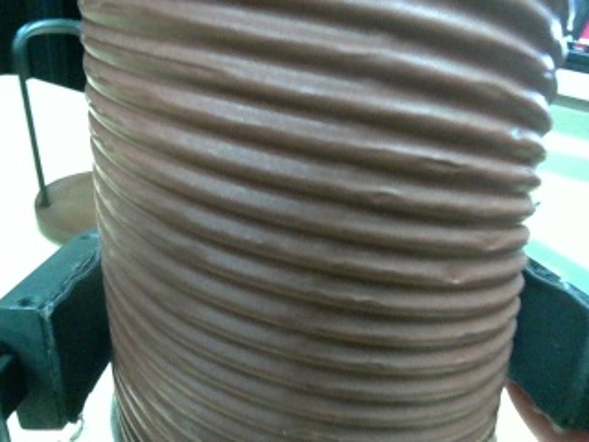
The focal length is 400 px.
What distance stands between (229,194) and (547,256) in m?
0.07

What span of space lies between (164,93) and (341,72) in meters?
0.02

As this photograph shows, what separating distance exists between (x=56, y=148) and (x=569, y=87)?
1.42m

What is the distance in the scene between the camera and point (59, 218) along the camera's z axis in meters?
0.27

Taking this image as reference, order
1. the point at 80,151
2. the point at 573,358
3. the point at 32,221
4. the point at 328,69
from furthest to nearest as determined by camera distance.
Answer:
the point at 80,151 > the point at 32,221 > the point at 573,358 > the point at 328,69

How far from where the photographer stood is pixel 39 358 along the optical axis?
58 mm

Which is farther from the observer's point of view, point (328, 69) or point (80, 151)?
point (80, 151)

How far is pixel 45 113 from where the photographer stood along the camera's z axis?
1.461ft

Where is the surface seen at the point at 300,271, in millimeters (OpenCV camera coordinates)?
(1, 6, 47)

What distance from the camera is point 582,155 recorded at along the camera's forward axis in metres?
1.38

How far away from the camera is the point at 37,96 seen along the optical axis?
1.590ft

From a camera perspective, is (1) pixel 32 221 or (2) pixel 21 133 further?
(2) pixel 21 133

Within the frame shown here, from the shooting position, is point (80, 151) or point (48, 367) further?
point (80, 151)

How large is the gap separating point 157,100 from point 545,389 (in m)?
0.08

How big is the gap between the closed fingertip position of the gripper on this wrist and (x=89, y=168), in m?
0.32

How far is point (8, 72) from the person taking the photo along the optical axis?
1.15 meters

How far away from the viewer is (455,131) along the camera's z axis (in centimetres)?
4.7

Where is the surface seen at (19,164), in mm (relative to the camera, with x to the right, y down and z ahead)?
(-246, -50, 338)

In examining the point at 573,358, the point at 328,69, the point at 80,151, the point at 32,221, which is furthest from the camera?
the point at 80,151

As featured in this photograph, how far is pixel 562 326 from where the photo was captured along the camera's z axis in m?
0.07

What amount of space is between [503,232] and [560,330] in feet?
0.10

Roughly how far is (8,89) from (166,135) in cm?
59.2

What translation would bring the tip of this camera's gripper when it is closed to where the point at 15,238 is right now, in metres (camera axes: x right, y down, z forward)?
(-0.190, 0.006, 0.145)

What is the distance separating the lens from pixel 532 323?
77 mm

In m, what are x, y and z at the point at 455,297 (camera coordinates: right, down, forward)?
(0.021, 0.010, 0.054)

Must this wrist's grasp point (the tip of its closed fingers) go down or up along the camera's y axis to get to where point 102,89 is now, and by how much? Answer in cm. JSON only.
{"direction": "up", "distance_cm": 2.4}

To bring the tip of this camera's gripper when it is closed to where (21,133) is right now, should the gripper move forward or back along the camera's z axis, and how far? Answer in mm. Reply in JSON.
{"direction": "forward", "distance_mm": 278}
